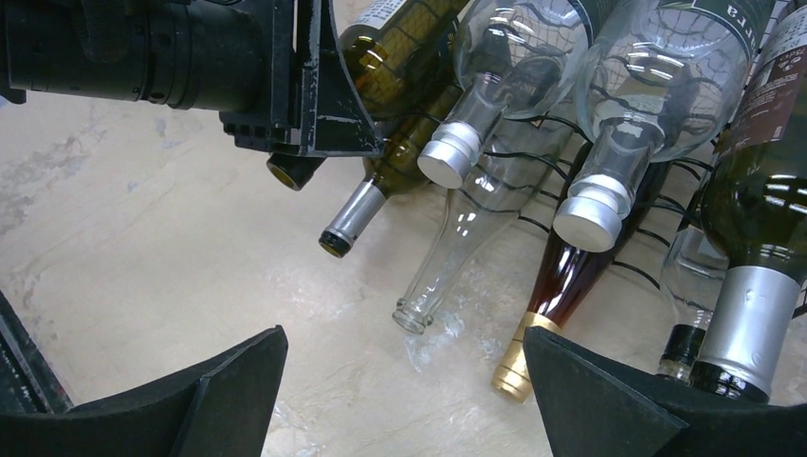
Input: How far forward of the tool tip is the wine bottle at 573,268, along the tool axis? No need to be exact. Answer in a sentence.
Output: In the pointing direction, the distance still to close between the jaws and the wine bottle at 573,268 is 13 cm.
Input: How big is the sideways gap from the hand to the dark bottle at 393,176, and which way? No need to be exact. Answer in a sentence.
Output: To be in line with the dark bottle at 393,176, the fingertips should slide 1 cm to the left.
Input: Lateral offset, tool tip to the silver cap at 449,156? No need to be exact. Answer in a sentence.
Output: To line the gripper up with the silver cap at 449,156, it needs to move 3 cm to the right.
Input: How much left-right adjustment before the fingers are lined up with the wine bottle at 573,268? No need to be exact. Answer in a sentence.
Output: To line the gripper up with the wine bottle at 573,268, it needs to move 13 cm to the right.
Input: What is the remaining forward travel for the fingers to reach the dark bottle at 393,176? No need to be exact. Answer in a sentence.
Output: The fingertips would draw level with the dark bottle at 393,176 after a forward move of 23 cm.
